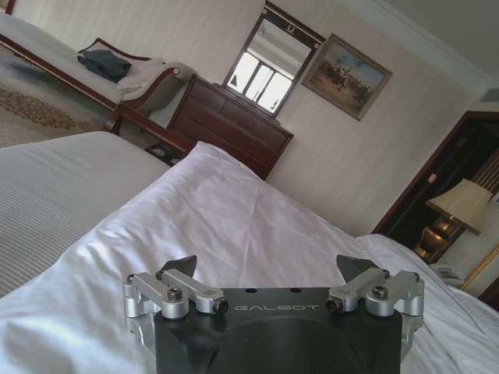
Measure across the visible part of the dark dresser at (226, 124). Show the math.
True span ≈ 113.3 cm
Edge pixels: (180, 100), (281, 153)
Span in the image = sqrt((281 - 180)^2 + (153 - 100)^2) = 114 px
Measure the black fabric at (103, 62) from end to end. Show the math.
True span ≈ 44.2 cm
Edge pixels: (82, 52), (125, 73)
Span in the image = sqrt((125 - 82)^2 + (73 - 52)^2) = 48 px
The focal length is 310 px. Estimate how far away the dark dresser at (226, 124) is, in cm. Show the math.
Depth = focal length * true span / span in the image = 310 * 113.3 / 114 = 308.1 cm
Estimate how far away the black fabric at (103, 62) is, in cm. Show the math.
Depth = focal length * true span / span in the image = 310 * 44.2 / 48 = 285.5 cm
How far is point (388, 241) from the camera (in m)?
1.798
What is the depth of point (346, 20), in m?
3.241
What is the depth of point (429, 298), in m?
1.253
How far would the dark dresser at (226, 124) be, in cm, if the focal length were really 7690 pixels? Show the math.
Depth = focal length * true span / span in the image = 7690 * 113.3 / 114 = 7642.8 cm
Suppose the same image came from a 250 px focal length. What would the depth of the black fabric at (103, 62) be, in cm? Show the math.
Depth = focal length * true span / span in the image = 250 * 44.2 / 48 = 230.2 cm
